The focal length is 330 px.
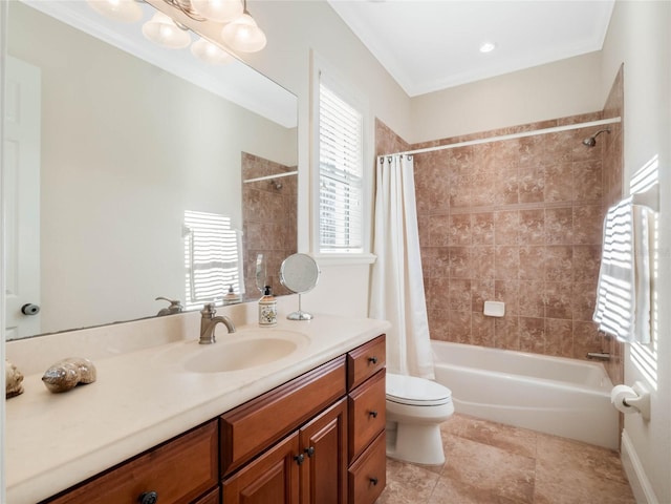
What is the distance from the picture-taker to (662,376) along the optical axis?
1.30 meters

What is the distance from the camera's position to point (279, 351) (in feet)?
4.18

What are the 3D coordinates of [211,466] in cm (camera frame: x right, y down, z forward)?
(-27, 47, 73)

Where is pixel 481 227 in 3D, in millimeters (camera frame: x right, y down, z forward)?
(1327, -224, 3029)

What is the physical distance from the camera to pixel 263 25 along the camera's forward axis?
1627mm

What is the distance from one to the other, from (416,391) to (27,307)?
1.81 m

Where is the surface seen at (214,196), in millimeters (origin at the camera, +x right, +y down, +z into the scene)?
(-506, -230, 1396)

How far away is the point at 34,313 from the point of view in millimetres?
893

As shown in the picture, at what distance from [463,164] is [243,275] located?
7.96 feet

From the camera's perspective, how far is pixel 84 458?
20.5 inches

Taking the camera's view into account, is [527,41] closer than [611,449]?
No

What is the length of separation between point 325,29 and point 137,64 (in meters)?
1.36

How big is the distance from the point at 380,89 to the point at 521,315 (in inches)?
88.4

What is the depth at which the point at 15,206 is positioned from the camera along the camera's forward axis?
2.79 ft

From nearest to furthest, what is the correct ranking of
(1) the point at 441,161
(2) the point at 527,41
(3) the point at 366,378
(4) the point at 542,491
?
(3) the point at 366,378, (4) the point at 542,491, (2) the point at 527,41, (1) the point at 441,161

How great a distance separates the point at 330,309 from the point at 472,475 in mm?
1188

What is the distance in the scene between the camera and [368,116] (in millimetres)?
2564

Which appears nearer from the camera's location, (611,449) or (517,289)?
(611,449)

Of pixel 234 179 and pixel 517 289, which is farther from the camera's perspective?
pixel 517 289

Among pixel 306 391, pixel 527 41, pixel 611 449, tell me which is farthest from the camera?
pixel 527 41

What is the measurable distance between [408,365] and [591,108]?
2.51 m

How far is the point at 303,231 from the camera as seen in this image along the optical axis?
188cm

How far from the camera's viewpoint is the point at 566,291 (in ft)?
8.84
